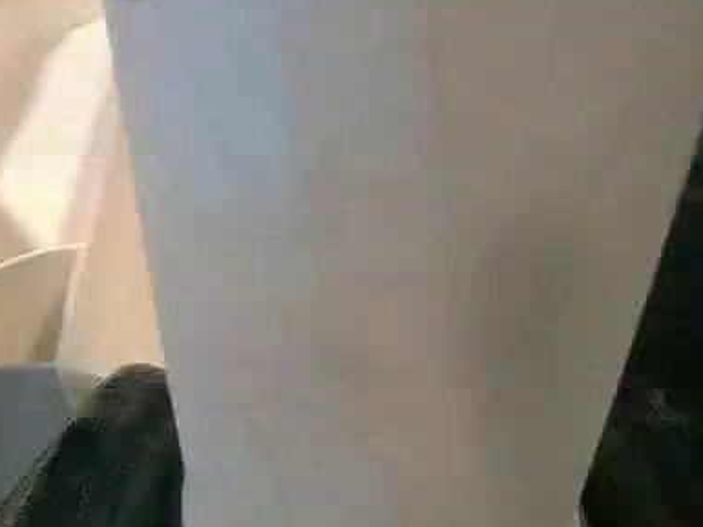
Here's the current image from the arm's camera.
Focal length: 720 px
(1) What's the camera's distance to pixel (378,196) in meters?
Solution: 0.050 m.
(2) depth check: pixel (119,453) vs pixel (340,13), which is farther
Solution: Pixel (119,453).
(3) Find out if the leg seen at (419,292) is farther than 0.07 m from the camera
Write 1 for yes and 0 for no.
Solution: 0
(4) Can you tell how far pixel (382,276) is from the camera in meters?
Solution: 0.053 m.
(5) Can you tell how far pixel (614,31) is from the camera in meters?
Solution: 0.048 m.
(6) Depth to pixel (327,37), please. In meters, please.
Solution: 0.046 m.
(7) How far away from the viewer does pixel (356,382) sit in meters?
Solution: 0.056 m.
